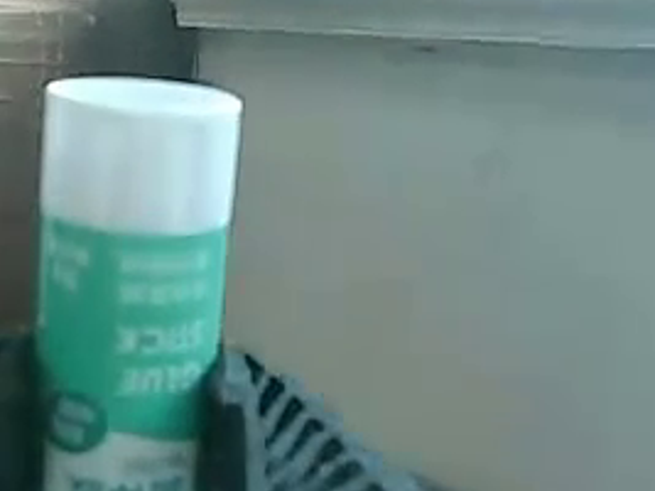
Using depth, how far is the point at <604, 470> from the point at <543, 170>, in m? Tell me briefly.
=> Around 0.140 m.
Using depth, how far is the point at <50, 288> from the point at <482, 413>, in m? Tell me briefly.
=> Around 0.489 m.
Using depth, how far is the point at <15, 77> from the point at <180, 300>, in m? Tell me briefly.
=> Around 0.585 m.
